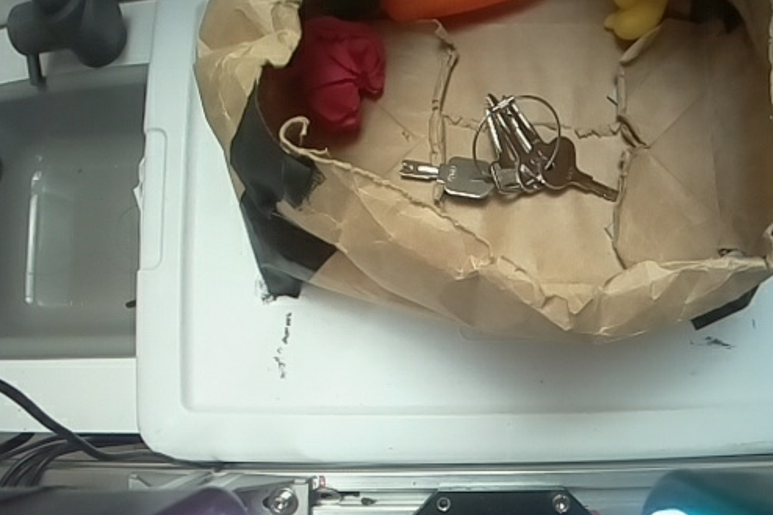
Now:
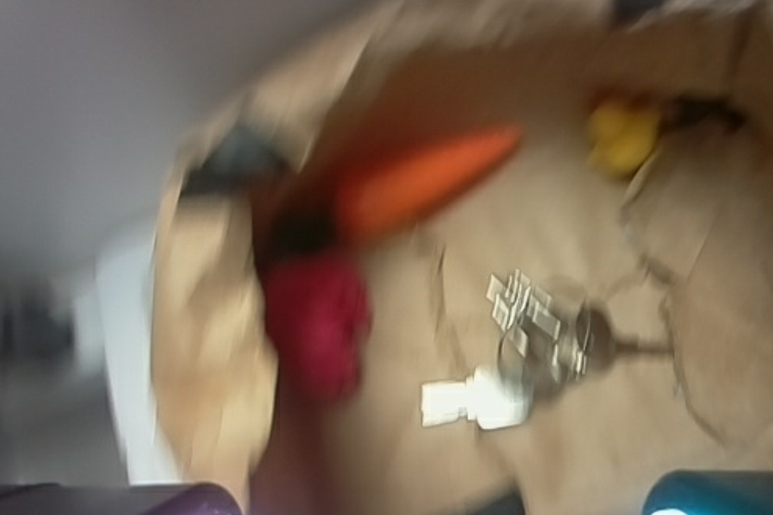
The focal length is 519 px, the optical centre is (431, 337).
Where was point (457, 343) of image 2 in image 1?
[445, 131]
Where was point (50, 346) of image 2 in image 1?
[107, 38]
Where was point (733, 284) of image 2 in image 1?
[684, 161]
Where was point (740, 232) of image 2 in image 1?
[706, 122]
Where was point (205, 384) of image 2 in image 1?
[248, 25]
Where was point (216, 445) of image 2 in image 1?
[244, 63]
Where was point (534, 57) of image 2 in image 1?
out of view
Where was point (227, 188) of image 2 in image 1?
out of view
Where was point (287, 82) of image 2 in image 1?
out of view
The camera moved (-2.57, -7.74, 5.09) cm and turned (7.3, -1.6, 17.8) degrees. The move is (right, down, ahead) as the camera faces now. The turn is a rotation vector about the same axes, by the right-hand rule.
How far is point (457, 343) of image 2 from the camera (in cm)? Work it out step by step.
Match in image 1: (445, 131)
Lens distortion: small
With the camera's turn undone = (445, 131) rotated by (-7.3, 1.6, -17.8) degrees = (407, 206)
Parallax in y = 206 - 343 = -137 px
Pixels from centre = 206 - 337 = -131 px
Depth = (focal length · move down - pixels from centre · move ahead) / parallax = (519 · (-7.74) - (-131) · 5.09) / (-137) = (-4017.06 - (-666.79)) / (-137) = -3350.27 / (-137) = 24.5 cm
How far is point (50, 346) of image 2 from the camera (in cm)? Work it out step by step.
Match in image 1: (107, 38)
Lens distortion: too large to triangulate
Depth by eye ≈ 26.5 cm
